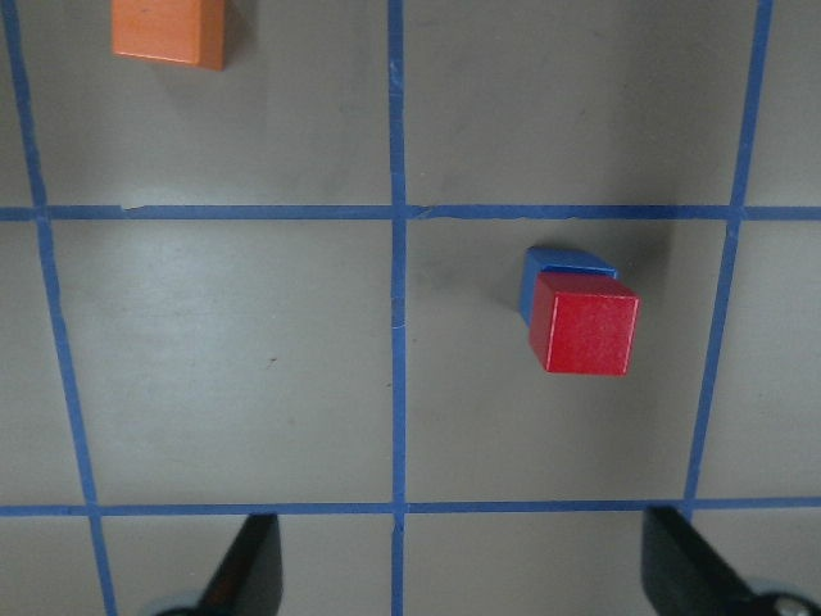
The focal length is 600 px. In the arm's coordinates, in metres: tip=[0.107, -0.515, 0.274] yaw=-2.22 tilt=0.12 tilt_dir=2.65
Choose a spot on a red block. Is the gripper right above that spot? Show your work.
Red block: pixel (585, 313)
Where the gripper would land: (422, 299)
Gap right in the picture ≈ 0.091 m
Gap up in the picture ≈ 0.009 m (measured in the arm's xy plane; from this camera angle, the point appears below the landing spot)
Picture right, in the arm's axes = (cos(yaw), sin(yaw)) = (cos(-2.22), sin(-2.22)) = (-0.605, -0.797)
Picture up, in the arm's axes = (-sin(yaw), cos(yaw)) = (0.797, -0.605)
Move = gap right · picture right + gap up · picture up = 0.091 · (-0.605, -0.797) + 0.009 · (0.797, -0.605) = (-0.048, -0.078) m
Target = tip + move = (0.107, -0.515) + (-0.048, -0.078) = (0.059, -0.593) m
Distance to move = √((-0.048)² + (-0.078)²) = 0.092 m
Lined up (within 0.02 m)? 0.092 ≥ 0.02, so no
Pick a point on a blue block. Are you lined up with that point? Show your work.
Blue block: pixel (543, 259)
Where the gripper would land: (422, 299)
Gap right in the picture ≈ 0.080 m
Gap up in the picture ≈ 0.032 m
Picture right, in the arm's axes = (cos(yaw), sin(yaw)) = (cos(-2.22), sin(-2.22)) = (-0.605, -0.797)
Picture up, in the arm's axes = (-sin(yaw), cos(yaw)) = (0.797, -0.605)
Move = gap right · picture right + gap up · picture up = 0.080 · (-0.605, -0.797) + 0.032 · (0.797, -0.605) = (-0.023, -0.083) m
Target = tip + move = (0.107, -0.515) + (-0.023, -0.083) = (0.084, -0.598) m
Distance to move = √((-0.023)² + (-0.083)²) = 0.086 m
Lined up (within 0.02 m)? 0.086 ≥ 0.02, so no
